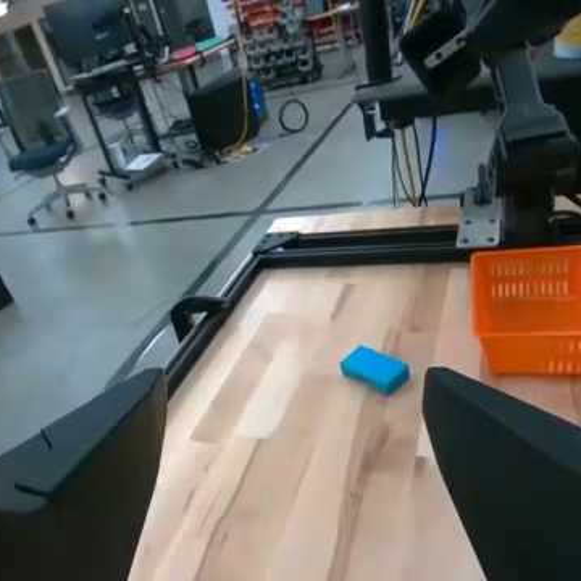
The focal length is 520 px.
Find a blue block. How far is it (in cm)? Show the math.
Pixel: (373, 368)
Opposite edges: (349, 356), (403, 383)
Size in pixels = sqrt((403 - 349)**2 + (383 - 356)**2) = 60 px
Physical size ~ 6.2 cm
Depth = focal length * physical size / size in pixels = 520 * 6.2 / 60 = 53.7 cm
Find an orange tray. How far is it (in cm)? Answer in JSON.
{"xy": [560, 349], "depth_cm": 44.5}
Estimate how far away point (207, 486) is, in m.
0.465
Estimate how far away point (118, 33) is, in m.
4.291
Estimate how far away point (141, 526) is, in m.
0.089
